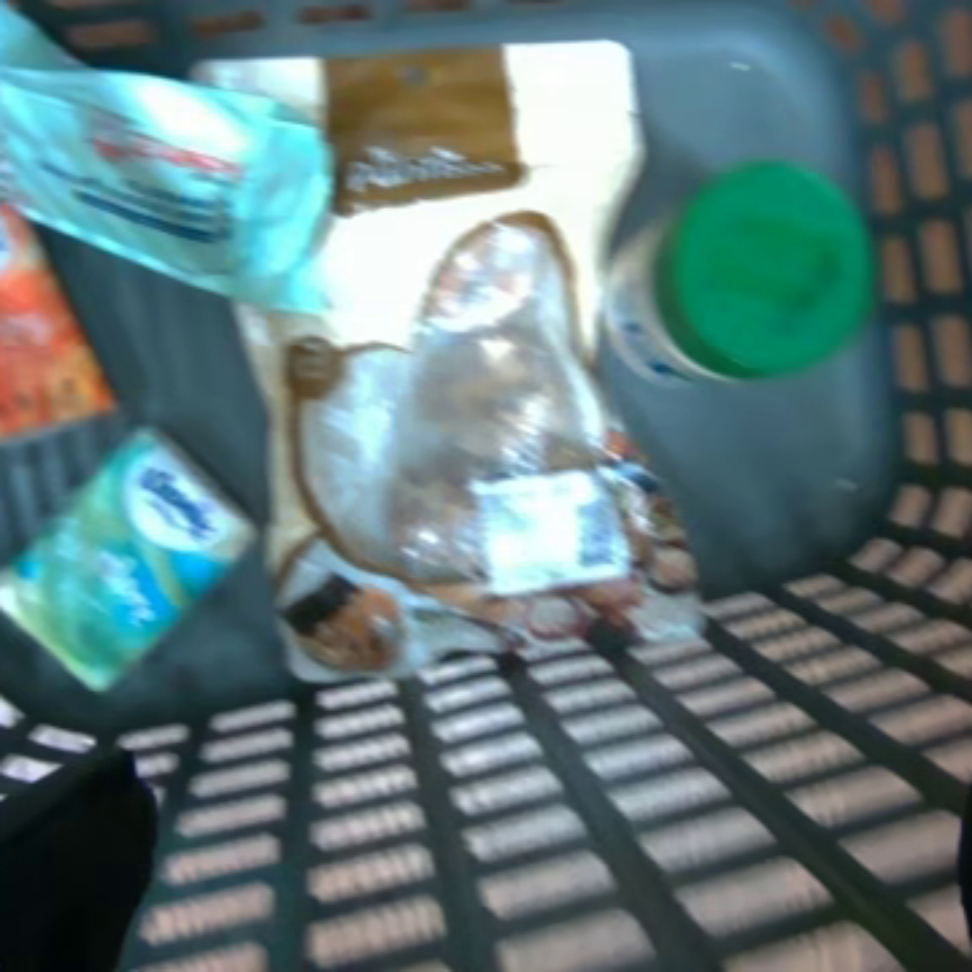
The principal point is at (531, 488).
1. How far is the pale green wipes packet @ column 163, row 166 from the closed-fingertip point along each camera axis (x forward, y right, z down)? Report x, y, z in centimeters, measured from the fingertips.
(19.1, -11.9, -14.0)
